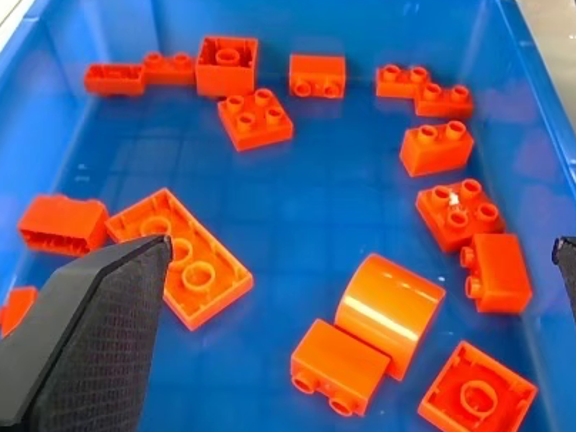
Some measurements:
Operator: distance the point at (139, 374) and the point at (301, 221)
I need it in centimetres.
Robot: Estimated: 17.5 centimetres.
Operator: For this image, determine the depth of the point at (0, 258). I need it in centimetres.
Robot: 22.2 centimetres, roughly.
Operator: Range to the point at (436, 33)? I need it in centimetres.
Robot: About 30.3 centimetres from the camera.
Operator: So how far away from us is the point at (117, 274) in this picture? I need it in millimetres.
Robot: I'd estimate 79 millimetres.
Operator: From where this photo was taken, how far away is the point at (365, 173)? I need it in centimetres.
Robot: About 27.6 centimetres.
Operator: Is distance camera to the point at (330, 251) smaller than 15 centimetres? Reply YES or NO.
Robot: NO
